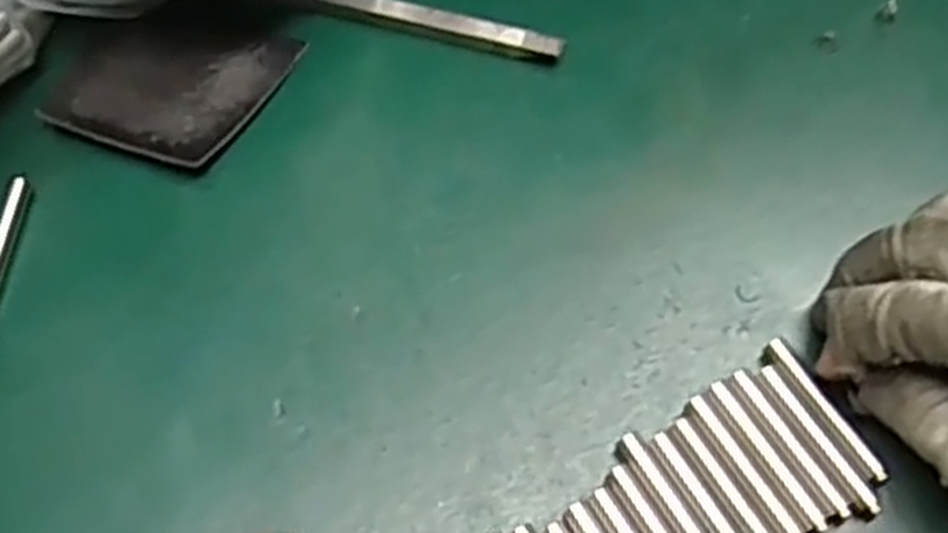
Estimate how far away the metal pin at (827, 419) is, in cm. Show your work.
Edge pixels: (768, 342), (885, 481)
Physical size ≈ 5.3 cm
Size in pixels = √((885 − 768)² + (481 − 342)²) = 182 px
Focal length ≈ 1030 px
Depth = focal length × physical size ÷ size in pixels = 1030 × 5.3 ÷ 182 = 30.0 cm
